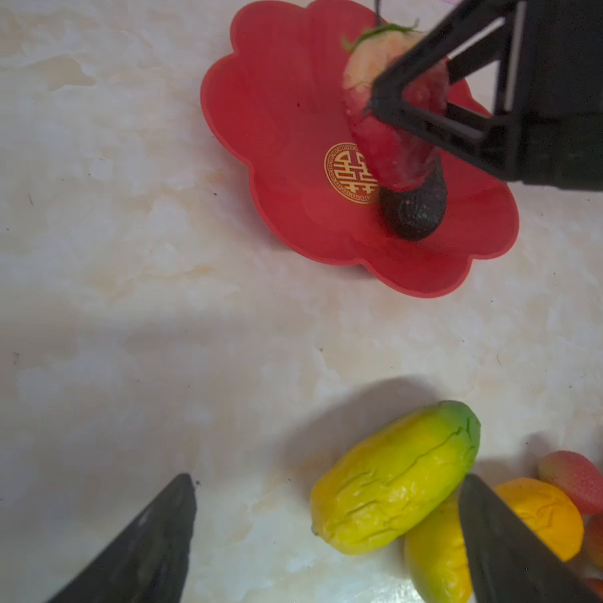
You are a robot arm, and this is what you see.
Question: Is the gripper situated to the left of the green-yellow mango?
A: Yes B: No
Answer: A

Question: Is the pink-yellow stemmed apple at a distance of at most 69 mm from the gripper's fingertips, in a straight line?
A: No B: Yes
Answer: A

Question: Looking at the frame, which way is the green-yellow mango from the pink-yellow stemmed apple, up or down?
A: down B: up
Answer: A

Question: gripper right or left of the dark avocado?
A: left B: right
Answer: A

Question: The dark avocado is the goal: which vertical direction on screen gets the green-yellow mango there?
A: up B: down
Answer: A

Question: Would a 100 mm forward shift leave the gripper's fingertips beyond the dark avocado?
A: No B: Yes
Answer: A

